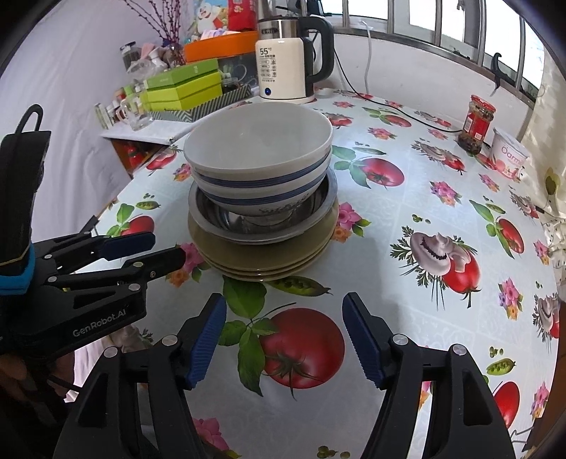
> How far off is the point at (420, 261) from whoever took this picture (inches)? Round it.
I'd say 7 inches.
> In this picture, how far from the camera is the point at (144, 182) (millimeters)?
It's 314 millimeters away.
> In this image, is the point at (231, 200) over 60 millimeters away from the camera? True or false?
true
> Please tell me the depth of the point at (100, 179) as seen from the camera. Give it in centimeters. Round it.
79 centimeters.
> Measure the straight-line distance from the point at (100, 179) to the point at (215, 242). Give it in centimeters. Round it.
About 111 centimeters apart.
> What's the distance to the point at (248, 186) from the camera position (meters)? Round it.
Around 0.12 meters.
